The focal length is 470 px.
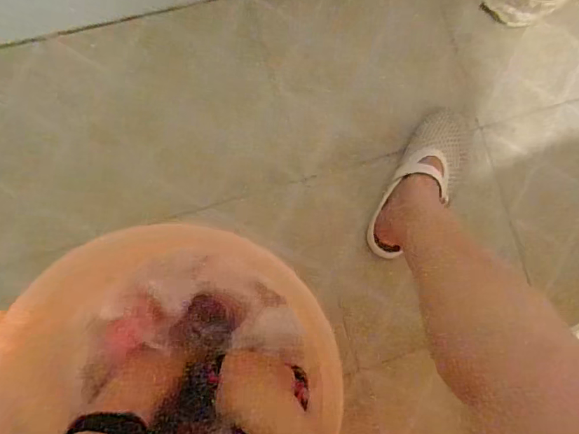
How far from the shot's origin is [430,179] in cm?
62.7

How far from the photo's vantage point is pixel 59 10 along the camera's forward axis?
68.3 cm

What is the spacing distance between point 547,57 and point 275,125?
0.469 m

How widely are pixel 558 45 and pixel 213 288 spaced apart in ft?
2.212

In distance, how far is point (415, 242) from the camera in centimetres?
64.1

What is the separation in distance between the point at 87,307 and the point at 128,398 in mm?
111

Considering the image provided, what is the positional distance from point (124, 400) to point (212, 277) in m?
0.161

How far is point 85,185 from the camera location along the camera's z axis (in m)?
0.730

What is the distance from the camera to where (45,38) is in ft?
2.298

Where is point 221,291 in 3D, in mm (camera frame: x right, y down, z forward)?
(-82, 92, 596)

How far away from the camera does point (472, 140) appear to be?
0.717 m

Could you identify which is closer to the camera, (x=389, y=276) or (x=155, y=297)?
(x=155, y=297)

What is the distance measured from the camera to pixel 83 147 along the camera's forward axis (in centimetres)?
72.9

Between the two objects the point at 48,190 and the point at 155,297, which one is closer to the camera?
the point at 155,297

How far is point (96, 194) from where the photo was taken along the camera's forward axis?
73.2 centimetres

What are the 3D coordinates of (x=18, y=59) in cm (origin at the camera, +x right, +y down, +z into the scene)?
(-38.2, -22.4, 69.7)

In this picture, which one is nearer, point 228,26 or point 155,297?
point 155,297

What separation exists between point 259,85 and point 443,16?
32.5cm

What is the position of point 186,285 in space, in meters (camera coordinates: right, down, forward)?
(-0.124, 0.083, 0.589)

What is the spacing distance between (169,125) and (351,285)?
0.370 metres

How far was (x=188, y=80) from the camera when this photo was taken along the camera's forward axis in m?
0.722
